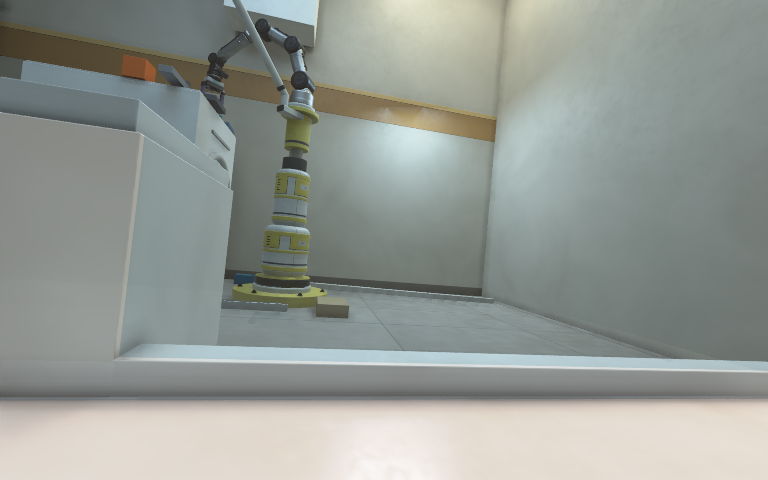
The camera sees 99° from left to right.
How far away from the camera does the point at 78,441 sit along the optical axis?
0.276m

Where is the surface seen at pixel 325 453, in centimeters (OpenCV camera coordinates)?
(-5.2, 19.1, 29.1)

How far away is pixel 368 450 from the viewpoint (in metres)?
0.301

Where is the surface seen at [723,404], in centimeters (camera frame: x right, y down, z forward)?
(51.6, 25.0, 49.6)

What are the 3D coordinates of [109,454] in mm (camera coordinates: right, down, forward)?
(-223, 174, 264)

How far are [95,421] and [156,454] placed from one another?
3.59 inches

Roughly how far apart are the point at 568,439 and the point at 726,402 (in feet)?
1.199

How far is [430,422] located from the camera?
362mm

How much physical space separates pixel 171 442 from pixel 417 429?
0.758 ft

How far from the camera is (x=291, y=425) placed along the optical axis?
13.01 inches

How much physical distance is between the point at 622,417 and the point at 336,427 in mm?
367

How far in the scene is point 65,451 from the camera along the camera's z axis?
263 mm

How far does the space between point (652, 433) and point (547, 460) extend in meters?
0.177

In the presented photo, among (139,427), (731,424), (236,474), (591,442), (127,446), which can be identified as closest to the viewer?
(236,474)

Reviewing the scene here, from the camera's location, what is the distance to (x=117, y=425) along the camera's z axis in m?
0.303

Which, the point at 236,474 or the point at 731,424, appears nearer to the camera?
the point at 236,474

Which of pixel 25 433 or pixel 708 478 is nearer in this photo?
pixel 25 433

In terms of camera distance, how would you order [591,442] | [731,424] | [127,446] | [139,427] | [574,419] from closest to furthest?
1. [127,446]
2. [139,427]
3. [591,442]
4. [574,419]
5. [731,424]

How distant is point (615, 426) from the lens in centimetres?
39.3

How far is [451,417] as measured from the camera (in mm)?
377

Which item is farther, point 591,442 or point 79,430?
point 591,442

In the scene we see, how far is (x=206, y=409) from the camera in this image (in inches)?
13.59

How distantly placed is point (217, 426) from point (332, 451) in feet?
0.386
